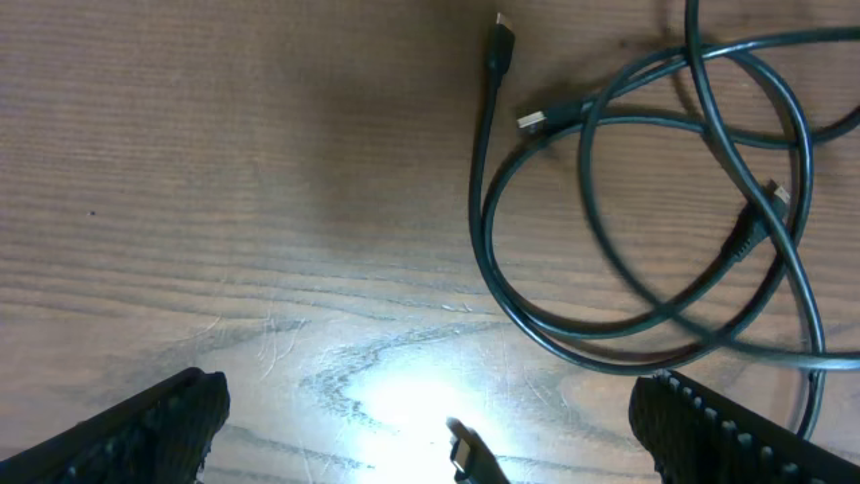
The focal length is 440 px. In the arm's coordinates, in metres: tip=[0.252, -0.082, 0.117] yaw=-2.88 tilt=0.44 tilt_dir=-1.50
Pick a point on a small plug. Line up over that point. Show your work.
Small plug: pixel (750, 233)
Spot straight below the gripper: (407, 299)
Offset right in the image: about 0.186 m
Offset up in the image: about 0.037 m
Image right, in the arm's axes = (cos(yaw), sin(yaw)) = (cos(-2.88), sin(-2.88)) = (-0.966, -0.259)
Image up, in the arm's axes = (-sin(yaw), cos(yaw)) = (0.259, -0.966)
Move = offset right * image right + offset up * image up = 0.186 * (-0.966, -0.259) + 0.037 * (0.259, -0.966) = (-0.170, -0.084) m
Goal = tip + move = (0.252, -0.082) + (-0.170, -0.084) = (0.082, -0.166) m
Length of the move = sqrt((-0.170)^2 + (-0.084)^2) = 0.190 m
Lined up to begin with (within 0.02 m)? 0.190 >= 0.02, so no
